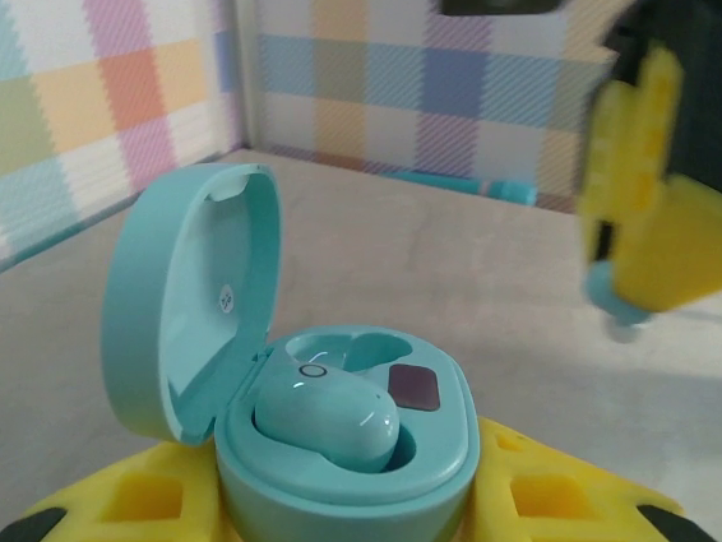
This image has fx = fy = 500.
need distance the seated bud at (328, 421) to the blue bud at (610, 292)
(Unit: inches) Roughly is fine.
Around 4 inches.
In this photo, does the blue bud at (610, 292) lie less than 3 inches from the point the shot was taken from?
No.
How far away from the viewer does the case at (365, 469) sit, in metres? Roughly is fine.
Close to 0.07 metres.
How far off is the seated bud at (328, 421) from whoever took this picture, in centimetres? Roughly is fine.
I'd say 6 centimetres.
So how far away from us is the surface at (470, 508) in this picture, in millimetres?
That's 65 millimetres.
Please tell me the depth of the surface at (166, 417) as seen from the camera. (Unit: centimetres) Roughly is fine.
Estimated at 6 centimetres.
